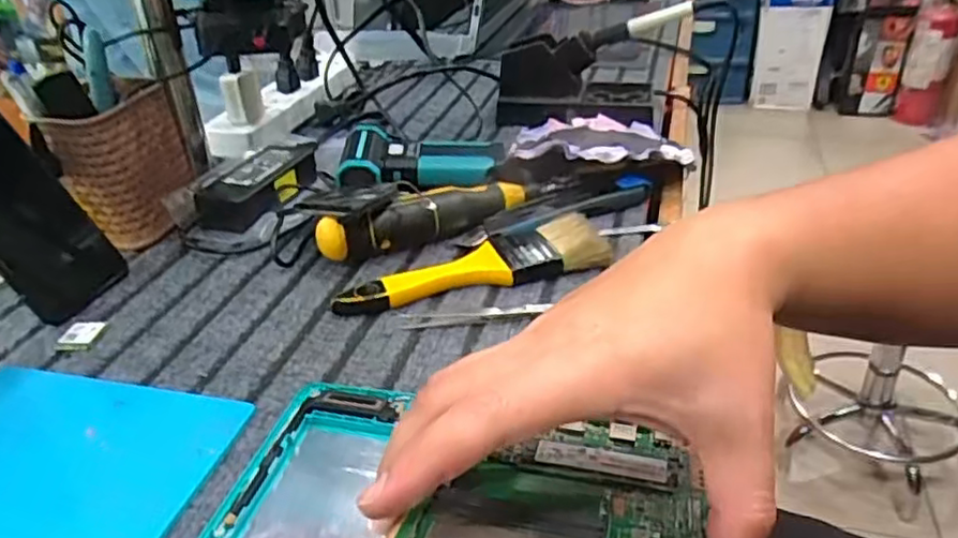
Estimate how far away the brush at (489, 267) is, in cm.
48.8
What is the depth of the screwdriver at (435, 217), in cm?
52.5
